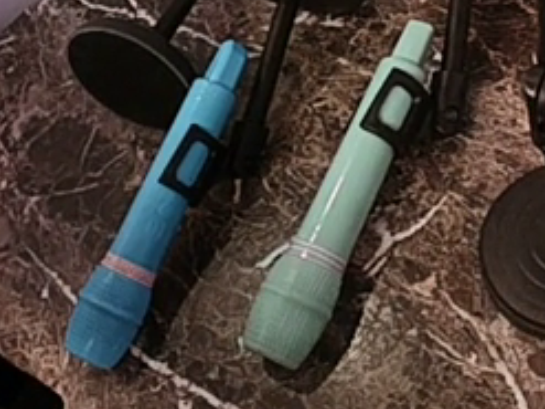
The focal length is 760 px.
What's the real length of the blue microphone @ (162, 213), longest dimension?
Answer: approximately 0.232 meters
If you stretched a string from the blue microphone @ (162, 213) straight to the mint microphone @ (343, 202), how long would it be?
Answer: approximately 0.118 meters
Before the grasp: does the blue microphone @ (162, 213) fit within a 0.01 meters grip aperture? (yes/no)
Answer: no
